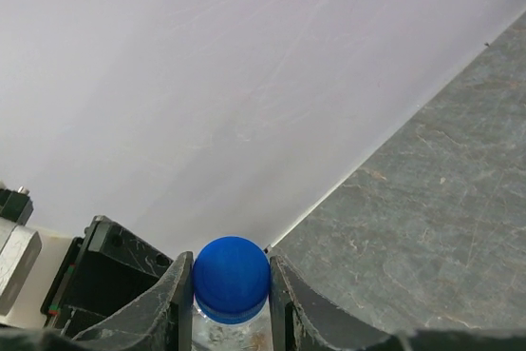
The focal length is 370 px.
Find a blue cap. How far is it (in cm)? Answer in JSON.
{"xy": [232, 271], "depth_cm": 13.7}
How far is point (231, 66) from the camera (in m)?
0.59
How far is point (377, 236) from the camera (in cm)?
53.1
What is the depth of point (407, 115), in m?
0.62
